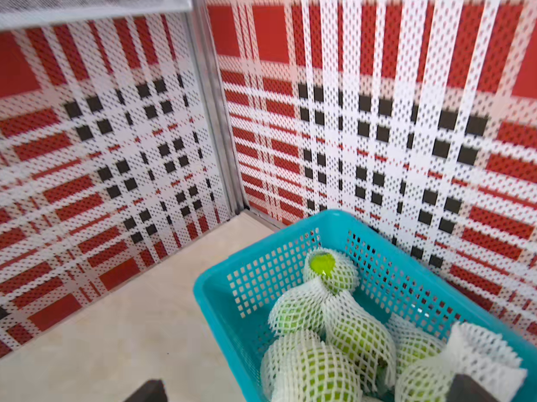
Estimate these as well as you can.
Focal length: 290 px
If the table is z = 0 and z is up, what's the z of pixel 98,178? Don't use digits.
sixteen centimetres
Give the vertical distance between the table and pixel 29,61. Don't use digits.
thirty-three centimetres
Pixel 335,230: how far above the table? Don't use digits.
eight centimetres
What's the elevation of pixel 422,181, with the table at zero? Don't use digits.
nineteen centimetres
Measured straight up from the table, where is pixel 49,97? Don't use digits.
twenty-nine centimetres
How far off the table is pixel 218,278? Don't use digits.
nine centimetres
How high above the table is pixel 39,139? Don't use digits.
twenty-four centimetres
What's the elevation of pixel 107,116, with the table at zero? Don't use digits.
twenty-five centimetres
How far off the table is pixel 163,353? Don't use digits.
zero centimetres
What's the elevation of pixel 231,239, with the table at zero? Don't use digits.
zero centimetres
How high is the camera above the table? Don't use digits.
thirty-nine centimetres
